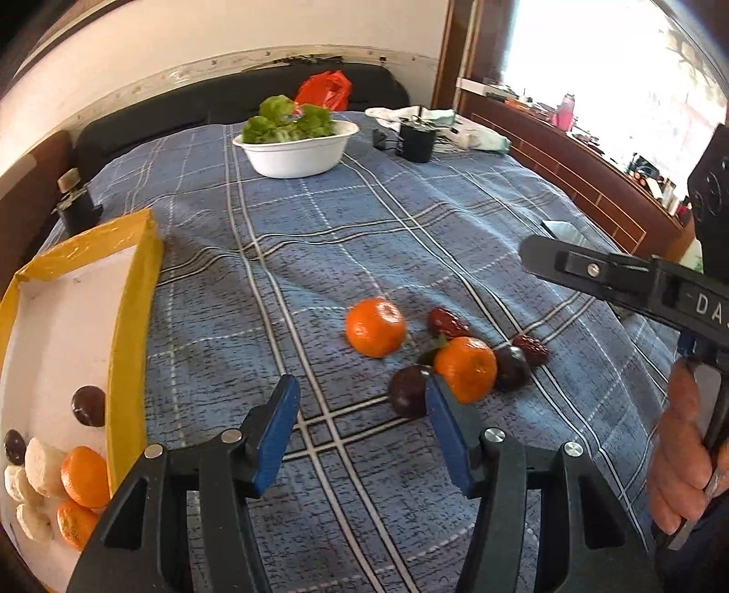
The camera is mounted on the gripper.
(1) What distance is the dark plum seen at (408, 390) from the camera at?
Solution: 13.5 cm
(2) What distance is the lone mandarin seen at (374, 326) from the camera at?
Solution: 15.1 cm
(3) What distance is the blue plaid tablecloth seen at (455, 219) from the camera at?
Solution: 26.6 cm
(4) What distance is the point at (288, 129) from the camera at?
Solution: 26.9 cm
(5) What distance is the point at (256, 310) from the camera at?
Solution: 18.0 cm
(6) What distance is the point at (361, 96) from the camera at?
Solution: 114.1 cm
